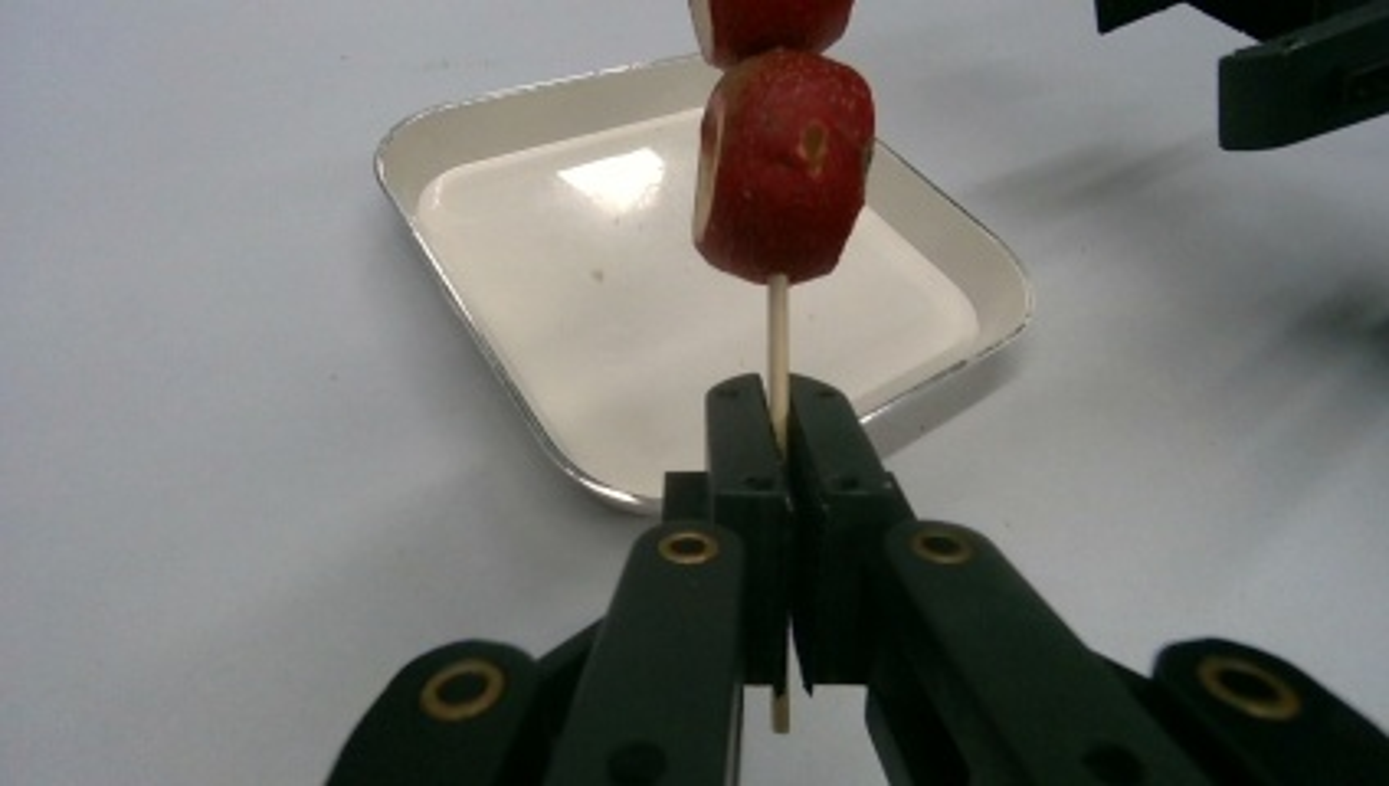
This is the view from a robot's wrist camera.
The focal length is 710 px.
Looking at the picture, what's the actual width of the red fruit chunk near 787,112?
Roughly 1.8 cm.

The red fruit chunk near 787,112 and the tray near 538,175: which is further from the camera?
The tray.

